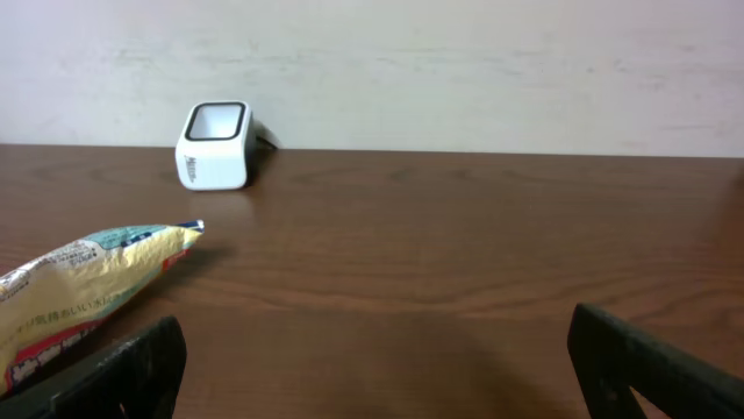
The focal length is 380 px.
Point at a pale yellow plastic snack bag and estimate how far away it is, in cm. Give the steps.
Pixel: (65, 290)
Edge pixels: (59, 248), (107, 316)
Size in pixels = √((107 − 59)² + (316 − 248)²) = 83 px
Physical size ≈ 5.9 cm
Depth = focal length × physical size / size in pixels = 380 × 5.9 / 83 = 27.0 cm
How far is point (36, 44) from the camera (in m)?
0.56
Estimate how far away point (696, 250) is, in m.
0.38
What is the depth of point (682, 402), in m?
0.06
